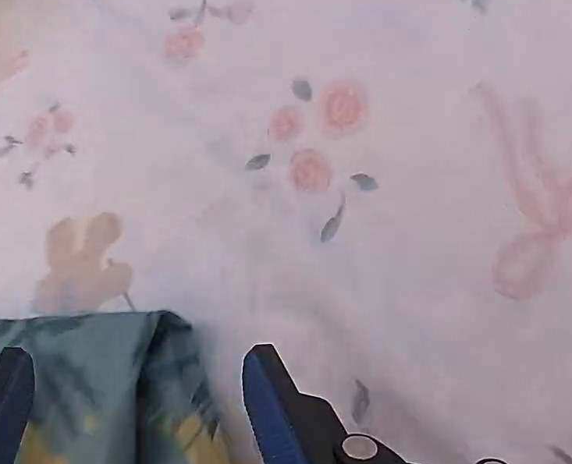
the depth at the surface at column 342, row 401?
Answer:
0.14 m.
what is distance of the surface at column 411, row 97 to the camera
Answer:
0.16 m.
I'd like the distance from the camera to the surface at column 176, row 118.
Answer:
0.18 m.
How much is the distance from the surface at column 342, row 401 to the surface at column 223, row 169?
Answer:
0.09 m.
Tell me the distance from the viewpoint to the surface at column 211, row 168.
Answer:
0.17 m.
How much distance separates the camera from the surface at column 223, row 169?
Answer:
0.17 m.
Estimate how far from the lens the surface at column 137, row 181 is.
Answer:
0.18 m.
